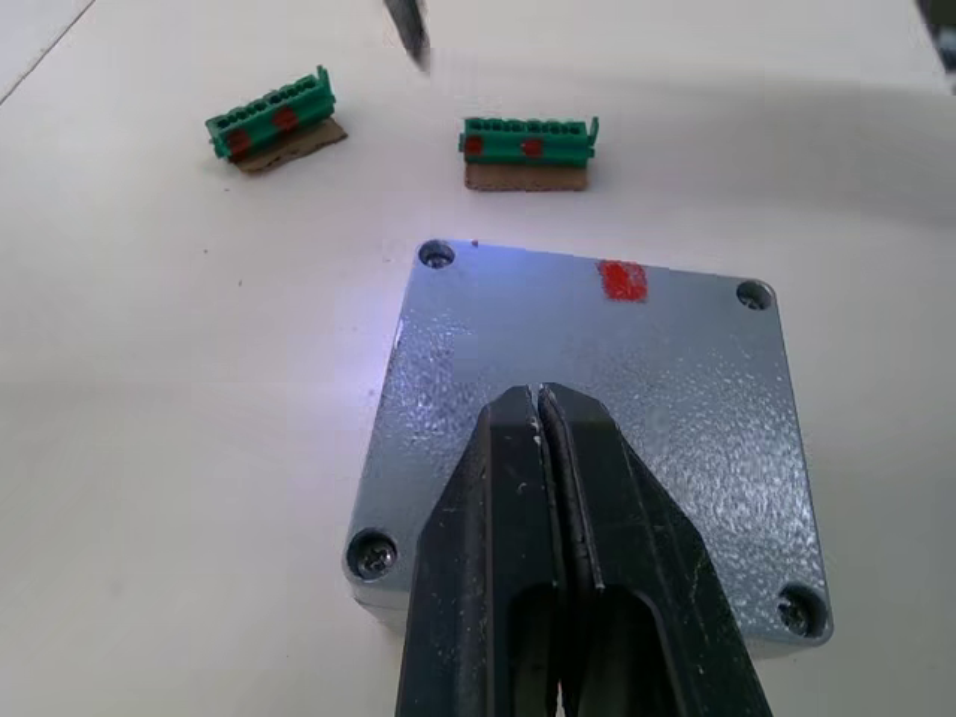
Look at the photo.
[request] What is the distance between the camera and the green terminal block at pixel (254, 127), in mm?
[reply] 193 millimeters.
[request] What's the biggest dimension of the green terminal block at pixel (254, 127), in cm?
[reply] 4.5 centimeters.
